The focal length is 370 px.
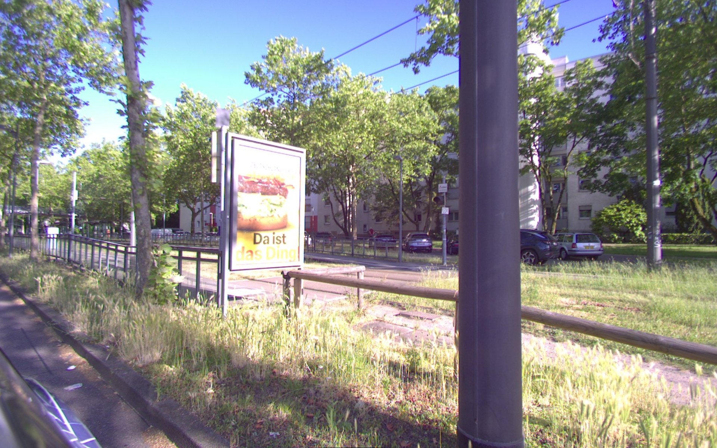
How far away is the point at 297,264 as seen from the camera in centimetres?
613

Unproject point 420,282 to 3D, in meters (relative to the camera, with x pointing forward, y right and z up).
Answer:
(10.39, 1.88, -1.63)

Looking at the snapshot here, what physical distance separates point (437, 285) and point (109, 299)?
23.1ft

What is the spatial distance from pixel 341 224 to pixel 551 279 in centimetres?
4181

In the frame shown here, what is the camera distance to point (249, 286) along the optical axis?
9484 mm

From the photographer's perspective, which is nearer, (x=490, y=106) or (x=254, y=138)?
(x=490, y=106)

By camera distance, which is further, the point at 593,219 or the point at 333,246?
the point at 593,219

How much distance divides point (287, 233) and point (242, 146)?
149 centimetres

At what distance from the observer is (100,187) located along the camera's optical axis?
47.5 m

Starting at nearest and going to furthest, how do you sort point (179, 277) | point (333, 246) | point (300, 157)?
point (179, 277) → point (300, 157) → point (333, 246)

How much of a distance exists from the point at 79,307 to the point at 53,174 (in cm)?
7251

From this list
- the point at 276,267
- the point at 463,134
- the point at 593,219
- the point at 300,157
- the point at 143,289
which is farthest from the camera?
the point at 593,219

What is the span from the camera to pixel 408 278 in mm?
11206

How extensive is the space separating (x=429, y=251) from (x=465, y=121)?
24846 mm

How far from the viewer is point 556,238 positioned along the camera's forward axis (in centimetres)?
1593

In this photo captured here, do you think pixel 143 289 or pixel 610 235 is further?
pixel 610 235

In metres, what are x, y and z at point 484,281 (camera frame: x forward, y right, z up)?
(10.29, 3.63, -1.58)

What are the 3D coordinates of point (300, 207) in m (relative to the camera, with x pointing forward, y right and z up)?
(6.23, -0.89, 0.25)

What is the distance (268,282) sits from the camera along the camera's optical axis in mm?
10158

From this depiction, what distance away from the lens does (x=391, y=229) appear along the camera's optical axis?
168 feet

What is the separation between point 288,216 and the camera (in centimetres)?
602

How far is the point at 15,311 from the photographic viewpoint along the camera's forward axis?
22.6ft

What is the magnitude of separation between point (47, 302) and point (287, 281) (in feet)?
16.7
